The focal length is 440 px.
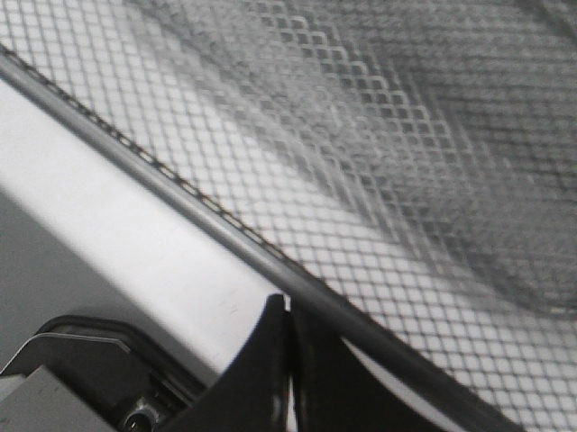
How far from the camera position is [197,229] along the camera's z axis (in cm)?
19.1

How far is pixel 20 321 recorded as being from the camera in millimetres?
784

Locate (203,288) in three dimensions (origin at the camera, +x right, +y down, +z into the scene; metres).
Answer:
(-0.036, 0.036, 0.192)

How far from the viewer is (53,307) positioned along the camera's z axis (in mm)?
780

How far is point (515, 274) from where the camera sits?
0.629 feet

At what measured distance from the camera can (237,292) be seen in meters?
0.192

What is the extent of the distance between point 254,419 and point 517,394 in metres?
0.162

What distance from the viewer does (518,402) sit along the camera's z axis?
0.182 m

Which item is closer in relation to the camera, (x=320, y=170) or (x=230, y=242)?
(x=230, y=242)

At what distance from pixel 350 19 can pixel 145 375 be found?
2.549ft

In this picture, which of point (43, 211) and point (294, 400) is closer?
point (294, 400)

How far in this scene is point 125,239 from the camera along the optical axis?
0.195m

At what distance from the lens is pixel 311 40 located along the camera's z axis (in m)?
0.204

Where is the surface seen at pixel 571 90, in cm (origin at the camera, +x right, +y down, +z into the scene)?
(12.8, -5.2, 20.0)

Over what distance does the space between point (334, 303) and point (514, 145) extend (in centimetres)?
12.4

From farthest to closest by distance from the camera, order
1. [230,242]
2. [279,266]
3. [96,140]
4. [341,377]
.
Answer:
[96,140] > [230,242] > [279,266] > [341,377]

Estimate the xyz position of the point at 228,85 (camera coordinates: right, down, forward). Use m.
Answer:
(-0.026, -0.056, 0.205)

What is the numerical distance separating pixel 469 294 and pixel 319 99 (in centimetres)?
10.8

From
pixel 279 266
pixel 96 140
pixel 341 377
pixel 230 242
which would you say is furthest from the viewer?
pixel 96 140

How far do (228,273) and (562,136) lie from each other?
0.521 ft

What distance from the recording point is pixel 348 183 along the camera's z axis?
19.7cm

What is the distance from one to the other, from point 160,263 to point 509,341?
0.152 metres

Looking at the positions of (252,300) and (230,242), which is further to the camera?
(252,300)
